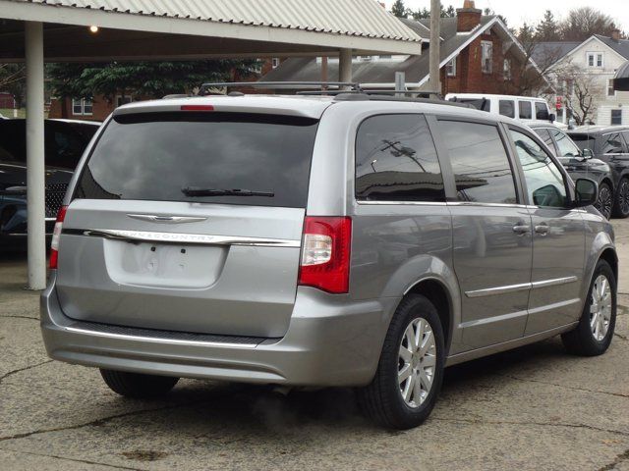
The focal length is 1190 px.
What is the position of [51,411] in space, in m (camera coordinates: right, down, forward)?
(-1.43, 0.96, 6.47)

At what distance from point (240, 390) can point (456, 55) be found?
4891 centimetres

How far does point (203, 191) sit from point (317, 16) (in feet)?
29.7

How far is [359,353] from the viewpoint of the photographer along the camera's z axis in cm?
554

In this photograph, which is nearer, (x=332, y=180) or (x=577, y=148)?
(x=332, y=180)

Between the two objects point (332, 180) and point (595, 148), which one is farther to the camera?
point (595, 148)

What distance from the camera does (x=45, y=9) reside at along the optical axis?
1080cm

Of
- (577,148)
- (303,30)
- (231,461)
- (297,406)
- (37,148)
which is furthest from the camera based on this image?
(577,148)

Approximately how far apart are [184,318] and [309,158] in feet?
3.12

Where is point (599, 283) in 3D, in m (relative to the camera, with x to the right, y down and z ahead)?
(2.00, 0.33, 8.32)

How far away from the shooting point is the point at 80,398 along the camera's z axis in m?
6.78

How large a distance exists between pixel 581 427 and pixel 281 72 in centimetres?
5281

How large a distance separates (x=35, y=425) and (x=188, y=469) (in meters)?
1.22

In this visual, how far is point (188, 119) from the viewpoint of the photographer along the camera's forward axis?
233 inches

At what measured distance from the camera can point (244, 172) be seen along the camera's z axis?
18.5 ft

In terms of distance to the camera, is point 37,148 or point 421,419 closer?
point 421,419

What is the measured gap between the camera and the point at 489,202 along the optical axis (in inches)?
269

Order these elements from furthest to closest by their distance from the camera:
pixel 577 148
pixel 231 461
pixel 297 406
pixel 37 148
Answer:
pixel 577 148 → pixel 37 148 → pixel 297 406 → pixel 231 461

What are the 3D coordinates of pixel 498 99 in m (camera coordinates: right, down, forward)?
(4.98, -3.68, 32.06)

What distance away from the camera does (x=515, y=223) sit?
7.02 metres

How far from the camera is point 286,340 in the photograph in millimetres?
5352

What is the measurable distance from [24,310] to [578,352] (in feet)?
15.6

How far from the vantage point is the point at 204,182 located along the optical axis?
5.70 m
